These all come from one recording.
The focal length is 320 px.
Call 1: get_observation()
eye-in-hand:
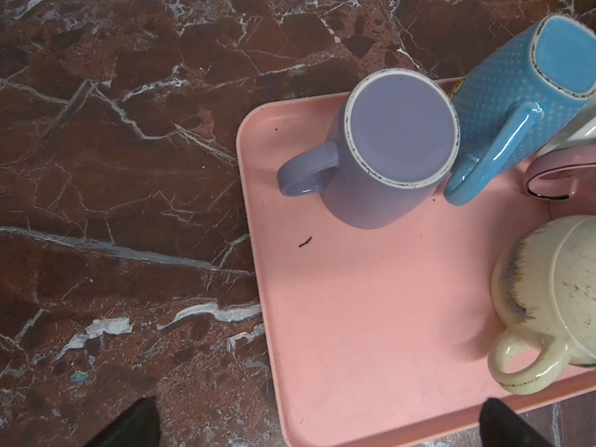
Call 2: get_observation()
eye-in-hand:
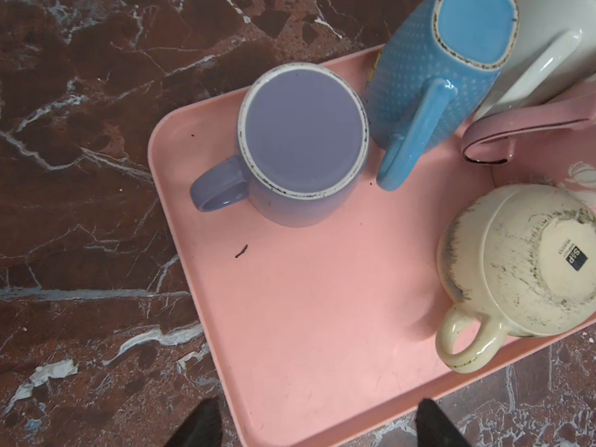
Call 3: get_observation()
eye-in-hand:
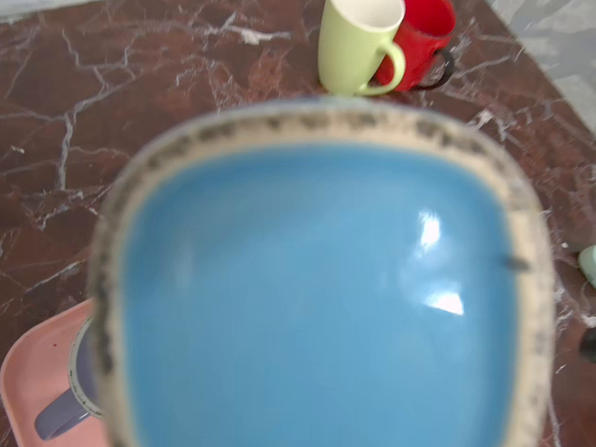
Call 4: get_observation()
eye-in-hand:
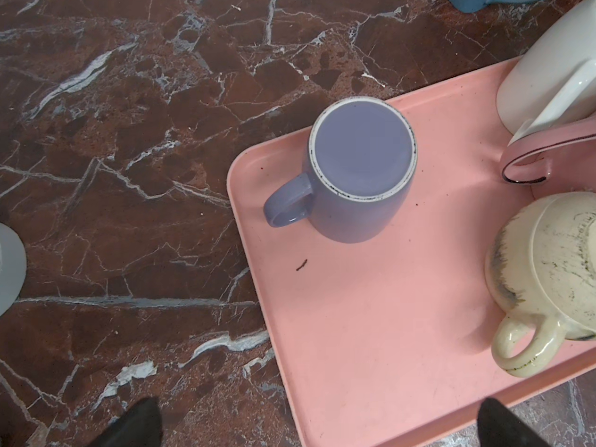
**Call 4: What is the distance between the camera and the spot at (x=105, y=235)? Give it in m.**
That's 0.304 meters.

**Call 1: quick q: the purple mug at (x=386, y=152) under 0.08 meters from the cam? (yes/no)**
No

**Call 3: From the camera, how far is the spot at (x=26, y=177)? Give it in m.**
Approximately 0.322 meters.

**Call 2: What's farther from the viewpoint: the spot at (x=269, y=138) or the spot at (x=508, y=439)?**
The spot at (x=508, y=439).

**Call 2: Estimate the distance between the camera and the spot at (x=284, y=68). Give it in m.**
Maybe 0.183 meters.

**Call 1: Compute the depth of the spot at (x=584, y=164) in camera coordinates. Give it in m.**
0.216 meters or so.

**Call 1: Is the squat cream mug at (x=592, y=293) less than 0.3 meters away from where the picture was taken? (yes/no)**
Yes

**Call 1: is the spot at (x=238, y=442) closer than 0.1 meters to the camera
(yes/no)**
No

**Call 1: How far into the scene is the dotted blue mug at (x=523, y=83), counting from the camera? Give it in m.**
About 0.187 meters.

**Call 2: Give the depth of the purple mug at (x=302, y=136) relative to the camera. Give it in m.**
Looks like 0.181 meters.

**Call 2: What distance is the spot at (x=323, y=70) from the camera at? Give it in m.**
Looks like 0.183 meters.

